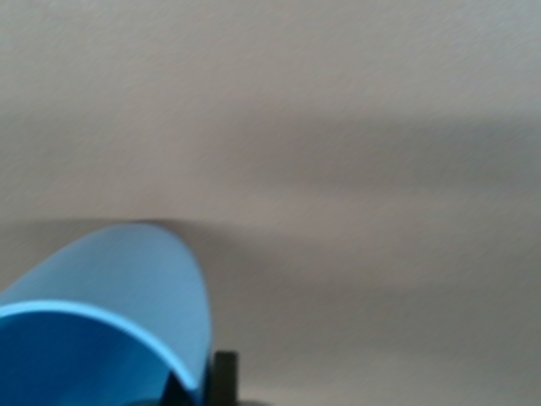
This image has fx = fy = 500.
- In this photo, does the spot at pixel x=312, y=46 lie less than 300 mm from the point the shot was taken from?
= Yes
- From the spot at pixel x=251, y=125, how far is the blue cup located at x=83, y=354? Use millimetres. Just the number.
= 116
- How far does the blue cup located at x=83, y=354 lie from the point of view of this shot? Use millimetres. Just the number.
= 197
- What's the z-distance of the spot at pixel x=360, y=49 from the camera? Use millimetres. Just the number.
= 203
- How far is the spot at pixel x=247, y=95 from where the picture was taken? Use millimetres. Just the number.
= 206
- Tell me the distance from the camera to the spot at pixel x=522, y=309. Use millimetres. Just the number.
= 243
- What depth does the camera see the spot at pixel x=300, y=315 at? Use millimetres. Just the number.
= 238
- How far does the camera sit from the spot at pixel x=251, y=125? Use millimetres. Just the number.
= 210
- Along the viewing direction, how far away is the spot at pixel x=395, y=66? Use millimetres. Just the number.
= 206
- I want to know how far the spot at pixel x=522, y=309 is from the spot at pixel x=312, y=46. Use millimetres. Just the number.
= 158
